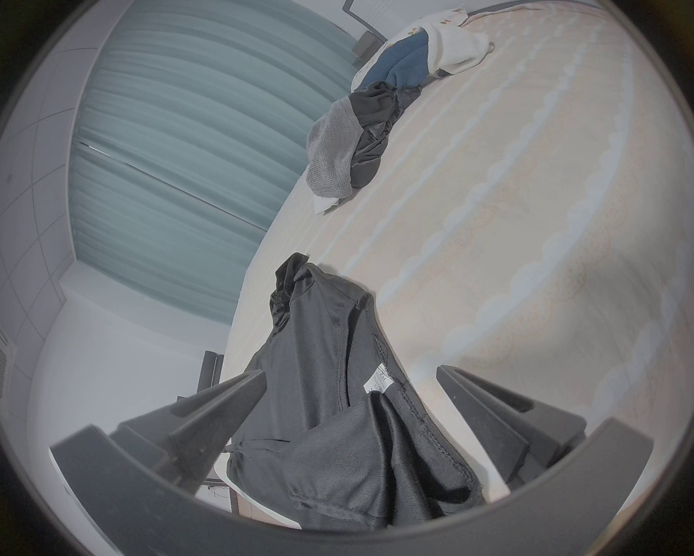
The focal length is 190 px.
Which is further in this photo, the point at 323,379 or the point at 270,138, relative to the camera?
the point at 270,138

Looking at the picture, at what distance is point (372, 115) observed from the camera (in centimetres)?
28.4

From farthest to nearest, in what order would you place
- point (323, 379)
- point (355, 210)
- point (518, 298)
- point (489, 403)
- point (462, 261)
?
1. point (355, 210)
2. point (323, 379)
3. point (462, 261)
4. point (518, 298)
5. point (489, 403)

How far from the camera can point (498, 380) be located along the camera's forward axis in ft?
0.255

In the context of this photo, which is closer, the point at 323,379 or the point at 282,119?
the point at 323,379

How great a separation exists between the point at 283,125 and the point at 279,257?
1.167 meters

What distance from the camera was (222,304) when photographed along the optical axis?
2142 millimetres

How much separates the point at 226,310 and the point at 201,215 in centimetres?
134.2

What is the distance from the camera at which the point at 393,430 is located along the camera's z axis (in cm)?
10.8

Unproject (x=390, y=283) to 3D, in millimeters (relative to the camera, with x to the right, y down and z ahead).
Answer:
(42, 5, 174)

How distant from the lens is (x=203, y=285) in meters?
1.862

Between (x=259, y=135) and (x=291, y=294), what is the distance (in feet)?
4.641

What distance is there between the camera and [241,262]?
5.838 ft

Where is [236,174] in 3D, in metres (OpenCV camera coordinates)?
(-0.868, -0.811, 1.230)

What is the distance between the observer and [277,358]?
306 millimetres

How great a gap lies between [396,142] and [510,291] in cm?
29.3

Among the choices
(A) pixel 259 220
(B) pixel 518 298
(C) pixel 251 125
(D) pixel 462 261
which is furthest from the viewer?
(A) pixel 259 220

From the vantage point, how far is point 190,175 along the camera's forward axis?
110.9 cm

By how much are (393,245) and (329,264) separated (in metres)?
0.123

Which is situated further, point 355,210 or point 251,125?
point 251,125

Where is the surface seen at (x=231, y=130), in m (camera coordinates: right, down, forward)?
(-0.832, -1.064, 1.002)

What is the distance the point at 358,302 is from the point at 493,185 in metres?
0.160

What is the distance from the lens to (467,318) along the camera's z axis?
10.7 cm
